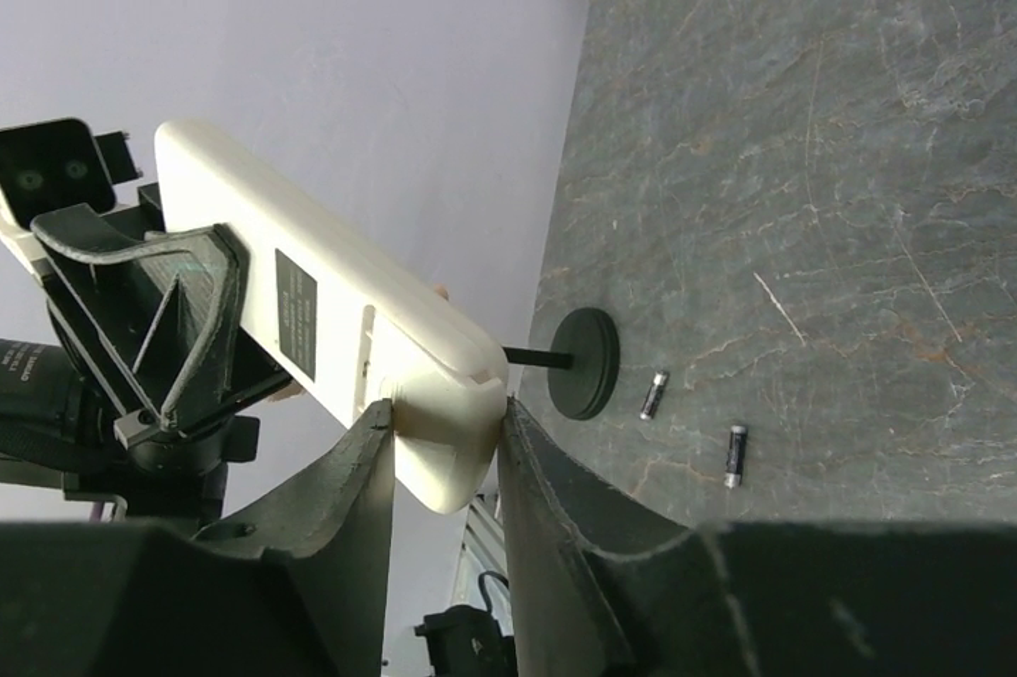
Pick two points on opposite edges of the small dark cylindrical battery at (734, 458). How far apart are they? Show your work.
Actual span ≈ 4.4 cm
Opposite edges: (731, 488), (739, 425)
Span in pixels = √((739 − 731)² + (488 − 425)²) = 64 px
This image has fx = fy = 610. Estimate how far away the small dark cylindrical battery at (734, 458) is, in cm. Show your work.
Distance from the camera = focal length × actual span ÷ span in pixels = 610 × 4.4 ÷ 64 = 41.9 cm
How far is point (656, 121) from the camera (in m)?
0.568
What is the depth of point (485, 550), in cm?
79.8
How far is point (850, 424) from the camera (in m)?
0.351
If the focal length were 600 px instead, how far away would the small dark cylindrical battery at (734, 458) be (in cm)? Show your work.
Distance from the camera = focal length × actual span ÷ span in pixels = 600 × 4.4 ÷ 64 = 41.2 cm
